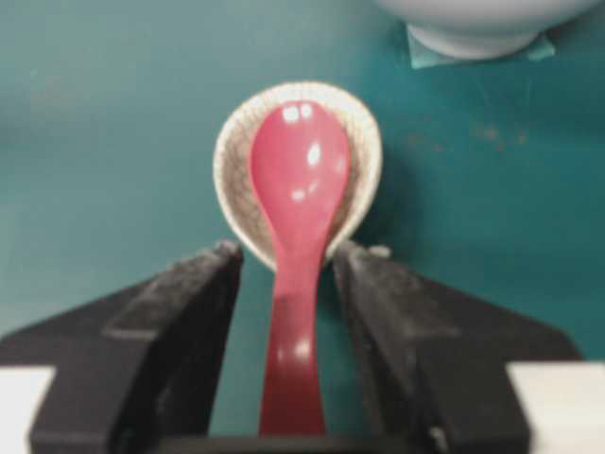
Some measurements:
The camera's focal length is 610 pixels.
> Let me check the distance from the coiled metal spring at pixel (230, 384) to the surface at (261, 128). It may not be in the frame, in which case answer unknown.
unknown
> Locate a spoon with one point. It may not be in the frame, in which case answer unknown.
(298, 180)
